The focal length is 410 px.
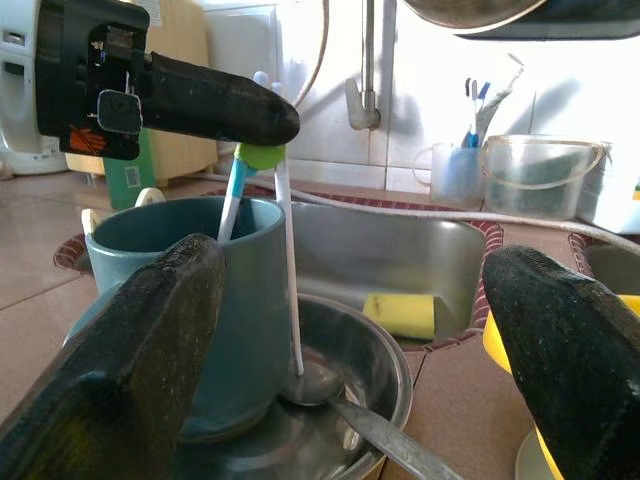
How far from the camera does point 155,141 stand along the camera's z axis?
0.568 meters

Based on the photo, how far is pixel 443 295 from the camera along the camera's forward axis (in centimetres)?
53.5

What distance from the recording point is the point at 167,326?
0.065m

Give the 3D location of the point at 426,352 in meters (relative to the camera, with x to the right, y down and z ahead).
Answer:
(0.064, 0.073, 0.244)

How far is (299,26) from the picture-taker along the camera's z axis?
24.19 inches

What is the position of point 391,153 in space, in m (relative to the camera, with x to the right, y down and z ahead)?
(0.108, -0.120, 0.615)

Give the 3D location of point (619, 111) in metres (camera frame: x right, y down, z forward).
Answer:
(0.316, -0.128, 0.425)

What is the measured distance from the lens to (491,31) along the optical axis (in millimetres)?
496

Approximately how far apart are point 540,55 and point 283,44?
365mm

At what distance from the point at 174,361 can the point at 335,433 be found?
140 millimetres

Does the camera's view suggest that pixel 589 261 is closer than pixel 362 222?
Yes

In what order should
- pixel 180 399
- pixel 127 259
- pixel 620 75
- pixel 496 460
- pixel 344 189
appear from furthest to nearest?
1. pixel 344 189
2. pixel 620 75
3. pixel 496 460
4. pixel 127 259
5. pixel 180 399

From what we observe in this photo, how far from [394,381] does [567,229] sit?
35.5cm

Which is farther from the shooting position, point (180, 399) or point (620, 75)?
point (620, 75)

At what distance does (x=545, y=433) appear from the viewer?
0.252 feet

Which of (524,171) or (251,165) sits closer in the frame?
(251,165)

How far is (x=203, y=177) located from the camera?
690mm

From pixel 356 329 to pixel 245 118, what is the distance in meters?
0.128

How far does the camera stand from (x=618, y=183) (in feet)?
1.408

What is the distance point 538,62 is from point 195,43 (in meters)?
0.494

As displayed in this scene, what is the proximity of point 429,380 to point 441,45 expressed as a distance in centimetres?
47.3

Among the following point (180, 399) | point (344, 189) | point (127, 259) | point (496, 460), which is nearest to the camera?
point (180, 399)

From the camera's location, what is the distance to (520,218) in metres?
0.460
